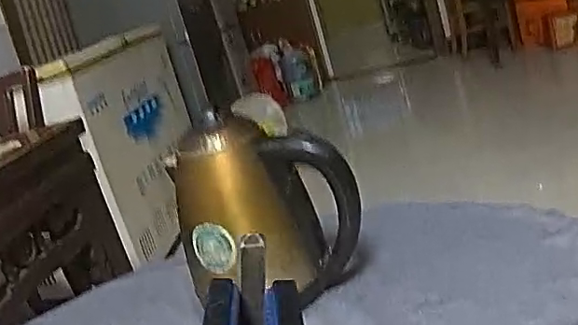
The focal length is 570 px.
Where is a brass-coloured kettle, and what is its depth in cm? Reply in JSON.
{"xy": [237, 179], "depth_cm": 58.1}
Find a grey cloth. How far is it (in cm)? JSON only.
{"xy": [506, 323], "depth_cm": 46.5}
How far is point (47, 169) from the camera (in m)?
0.981
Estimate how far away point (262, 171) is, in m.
0.584
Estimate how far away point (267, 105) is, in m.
2.775
